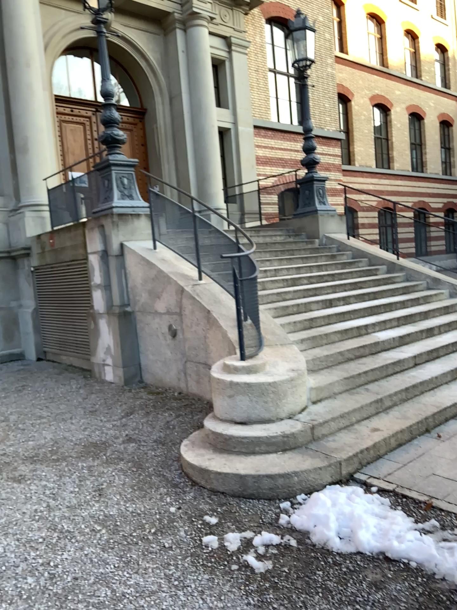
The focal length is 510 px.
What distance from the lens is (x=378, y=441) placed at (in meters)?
3.88

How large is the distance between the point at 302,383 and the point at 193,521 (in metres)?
1.59

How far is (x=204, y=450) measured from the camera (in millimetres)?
3818

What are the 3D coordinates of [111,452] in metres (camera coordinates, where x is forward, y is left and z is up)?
(4.23, 0.96, -1.28)

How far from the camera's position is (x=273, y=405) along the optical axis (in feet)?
13.2

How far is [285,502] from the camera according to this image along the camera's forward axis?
3.26 metres

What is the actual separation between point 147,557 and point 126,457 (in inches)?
54.7

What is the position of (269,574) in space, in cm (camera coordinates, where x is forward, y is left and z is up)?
(260, -21, -141)

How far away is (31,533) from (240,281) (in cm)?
234

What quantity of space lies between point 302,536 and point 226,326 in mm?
2348

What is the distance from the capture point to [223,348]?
4.93 m

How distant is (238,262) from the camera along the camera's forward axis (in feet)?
13.9

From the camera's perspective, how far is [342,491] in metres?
3.29

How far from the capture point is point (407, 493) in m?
3.26

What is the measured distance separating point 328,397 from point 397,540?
1.69 meters

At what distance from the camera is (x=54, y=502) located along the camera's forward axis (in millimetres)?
3436

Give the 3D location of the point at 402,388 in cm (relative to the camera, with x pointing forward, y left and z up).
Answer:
(472, -162, -84)
